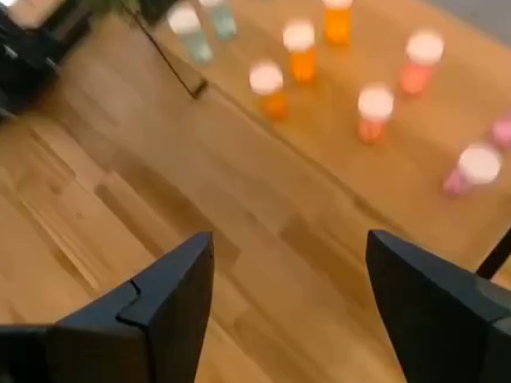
Relative to the white cap at pixel (425, 45), is steering to the left a move away from or toward it? -> Away from.
Which side should I shove the white cap at pixel (425, 45) from, left or right, so it slides out of the frame across the closer side edge? -> Left.
